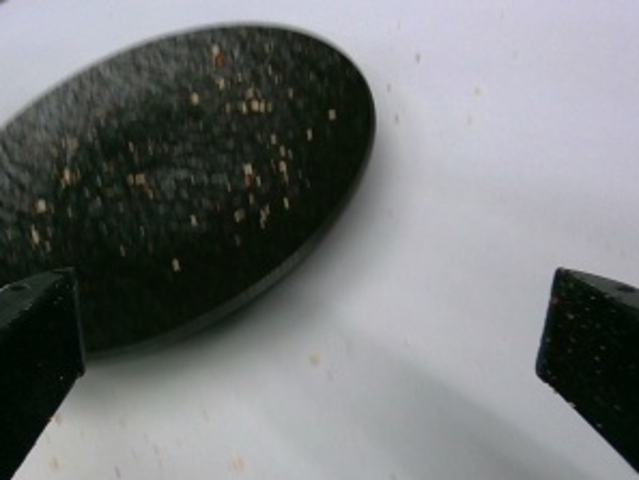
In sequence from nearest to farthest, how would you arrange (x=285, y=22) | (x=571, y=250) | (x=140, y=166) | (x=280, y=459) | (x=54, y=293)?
1. (x=54, y=293)
2. (x=280, y=459)
3. (x=571, y=250)
4. (x=140, y=166)
5. (x=285, y=22)

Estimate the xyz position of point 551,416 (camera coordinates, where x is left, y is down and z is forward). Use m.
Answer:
(-0.063, 0.048, 0.135)

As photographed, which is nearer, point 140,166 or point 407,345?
point 407,345

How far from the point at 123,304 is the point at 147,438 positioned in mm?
47

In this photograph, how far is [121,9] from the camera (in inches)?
14.69

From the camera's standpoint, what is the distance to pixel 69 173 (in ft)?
0.749

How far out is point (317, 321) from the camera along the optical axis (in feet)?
0.541

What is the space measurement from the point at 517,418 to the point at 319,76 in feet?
0.536

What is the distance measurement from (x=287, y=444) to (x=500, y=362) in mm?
68

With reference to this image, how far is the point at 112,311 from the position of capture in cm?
16.1

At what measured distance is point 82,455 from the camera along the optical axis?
147 mm

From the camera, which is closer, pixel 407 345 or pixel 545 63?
pixel 407 345

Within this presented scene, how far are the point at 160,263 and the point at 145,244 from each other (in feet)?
0.052

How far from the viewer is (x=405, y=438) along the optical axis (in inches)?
5.40

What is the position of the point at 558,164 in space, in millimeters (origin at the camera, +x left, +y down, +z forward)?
(-91, -29, 190)

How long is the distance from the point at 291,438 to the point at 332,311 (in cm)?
4.5

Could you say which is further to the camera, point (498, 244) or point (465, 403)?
point (498, 244)

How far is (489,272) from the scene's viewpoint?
166mm

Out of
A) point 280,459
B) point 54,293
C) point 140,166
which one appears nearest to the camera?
point 54,293

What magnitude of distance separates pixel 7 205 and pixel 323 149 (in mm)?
158

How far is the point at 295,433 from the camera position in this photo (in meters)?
0.142

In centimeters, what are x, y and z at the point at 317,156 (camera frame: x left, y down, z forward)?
(0.1, -3.4, 19.2)

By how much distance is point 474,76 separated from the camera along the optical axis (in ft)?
0.757
